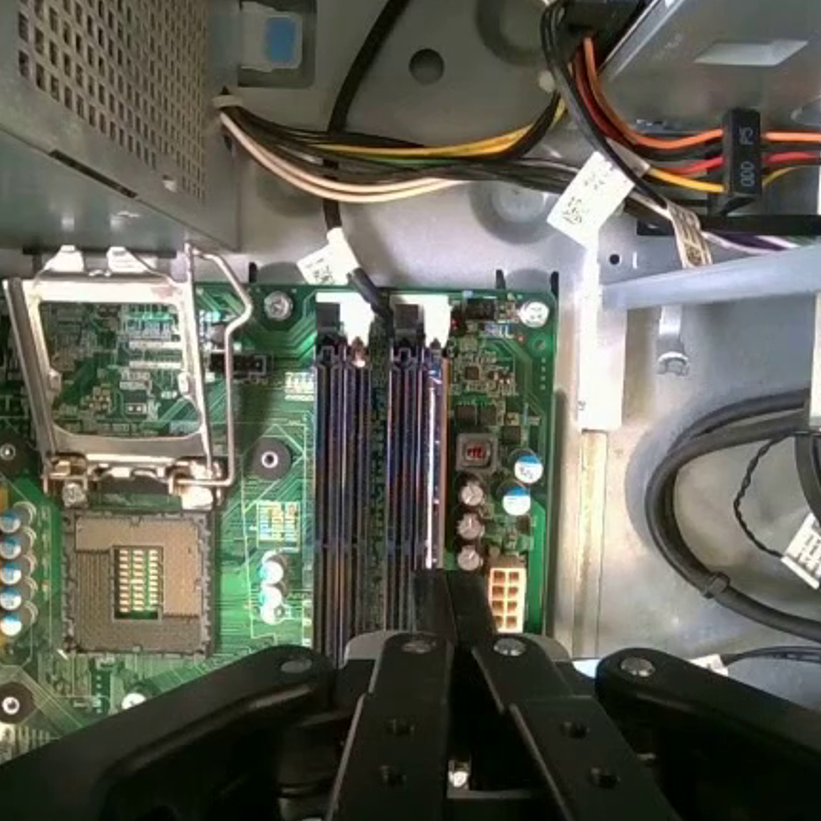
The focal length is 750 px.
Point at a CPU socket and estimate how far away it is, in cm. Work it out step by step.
Position in the image: (139, 580)
Endpoints: (65, 584), (208, 584)
Apparent size = 208 − 65 = 143 px
True size ≈ 4.1 cm
Distance from the camera = focal length × true size ÷ apparent size = 750 × 4.1 ÷ 143 = 21.5 cm
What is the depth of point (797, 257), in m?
0.113
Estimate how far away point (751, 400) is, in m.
0.221
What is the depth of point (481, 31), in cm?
21.6
